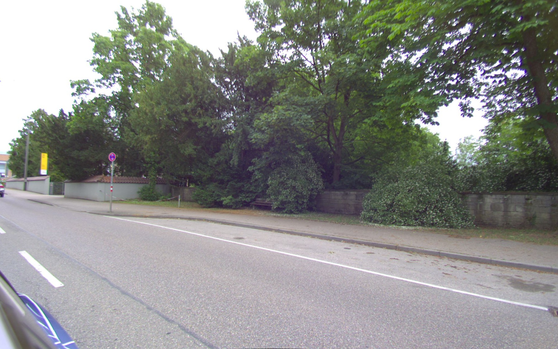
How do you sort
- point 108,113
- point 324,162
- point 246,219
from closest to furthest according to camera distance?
point 246,219, point 324,162, point 108,113

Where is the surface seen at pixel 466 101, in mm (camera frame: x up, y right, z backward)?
(2751, 7534, -11389)

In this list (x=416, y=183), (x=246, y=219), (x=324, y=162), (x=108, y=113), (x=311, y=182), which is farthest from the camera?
(x=108, y=113)

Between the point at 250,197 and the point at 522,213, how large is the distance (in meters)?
12.6

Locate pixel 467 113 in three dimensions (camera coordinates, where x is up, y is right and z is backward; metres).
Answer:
(2.32, 7.69, -11.56)

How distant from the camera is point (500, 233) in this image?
30.9 ft

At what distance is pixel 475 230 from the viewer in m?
10.1

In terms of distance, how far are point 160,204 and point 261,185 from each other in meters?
8.88

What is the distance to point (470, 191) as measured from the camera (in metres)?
11.8

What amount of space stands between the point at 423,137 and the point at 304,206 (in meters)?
7.69

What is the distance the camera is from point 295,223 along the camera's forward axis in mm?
11588

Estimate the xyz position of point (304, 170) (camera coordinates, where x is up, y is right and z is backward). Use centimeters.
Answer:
(16, 158, -1529)

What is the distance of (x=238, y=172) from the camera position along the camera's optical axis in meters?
17.7

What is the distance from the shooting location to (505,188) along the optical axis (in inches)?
458

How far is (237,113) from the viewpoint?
18.4 metres

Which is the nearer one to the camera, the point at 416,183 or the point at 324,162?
the point at 416,183

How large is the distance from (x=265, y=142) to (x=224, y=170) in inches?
273

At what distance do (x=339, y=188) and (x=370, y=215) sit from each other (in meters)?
3.95

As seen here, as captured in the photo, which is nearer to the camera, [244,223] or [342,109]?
[244,223]

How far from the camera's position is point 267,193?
14583mm

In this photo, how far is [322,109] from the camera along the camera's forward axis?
37.0ft

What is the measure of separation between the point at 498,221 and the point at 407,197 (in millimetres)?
3886

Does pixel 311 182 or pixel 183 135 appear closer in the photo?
pixel 311 182
